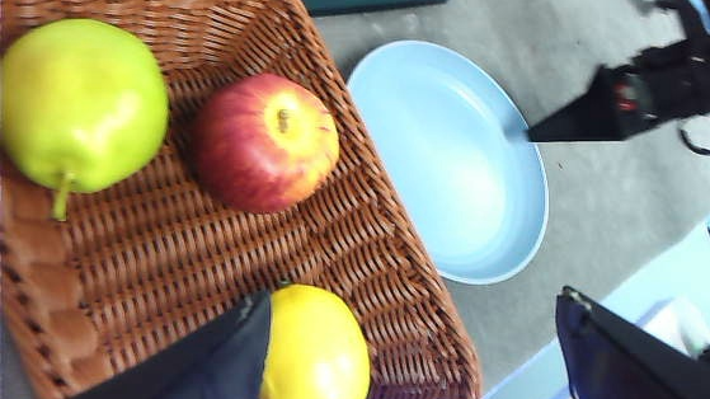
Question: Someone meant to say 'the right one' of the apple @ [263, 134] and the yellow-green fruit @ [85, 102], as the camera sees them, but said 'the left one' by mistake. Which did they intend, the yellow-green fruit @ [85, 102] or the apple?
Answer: the apple

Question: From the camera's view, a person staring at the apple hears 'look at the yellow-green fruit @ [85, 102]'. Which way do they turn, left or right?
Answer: left

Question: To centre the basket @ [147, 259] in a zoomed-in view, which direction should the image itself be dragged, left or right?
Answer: right

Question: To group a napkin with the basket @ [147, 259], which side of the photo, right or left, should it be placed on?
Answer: left

